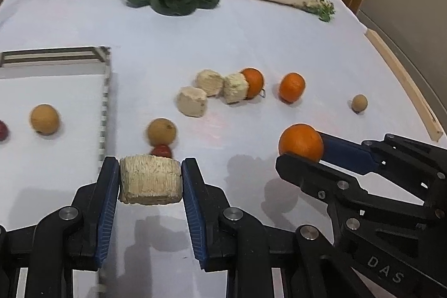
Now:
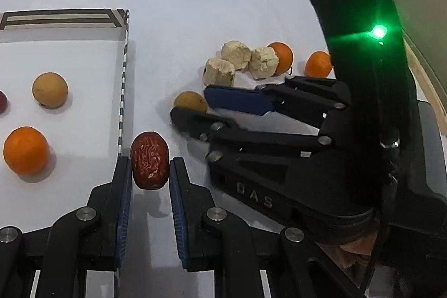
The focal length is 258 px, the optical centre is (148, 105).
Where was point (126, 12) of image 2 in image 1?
[107, 49]
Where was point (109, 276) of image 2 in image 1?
[92, 276]
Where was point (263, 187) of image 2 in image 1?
moved
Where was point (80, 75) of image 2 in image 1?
[71, 107]
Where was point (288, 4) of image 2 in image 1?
[269, 29]
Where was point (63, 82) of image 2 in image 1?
[55, 113]
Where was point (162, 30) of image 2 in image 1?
[144, 64]
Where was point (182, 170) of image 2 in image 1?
on the gripper
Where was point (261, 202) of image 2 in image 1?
moved
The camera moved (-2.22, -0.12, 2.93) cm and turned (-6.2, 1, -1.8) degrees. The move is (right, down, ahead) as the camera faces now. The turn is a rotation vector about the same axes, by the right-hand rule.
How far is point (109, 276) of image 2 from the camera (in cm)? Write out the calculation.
Match in image 1: (92, 276)
Lens distortion: too large to triangulate
Estimated depth: about 12.6 cm
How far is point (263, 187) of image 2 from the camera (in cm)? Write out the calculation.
Match in image 1: it moved, so can't triangulate
Estimated depth: about 9.4 cm
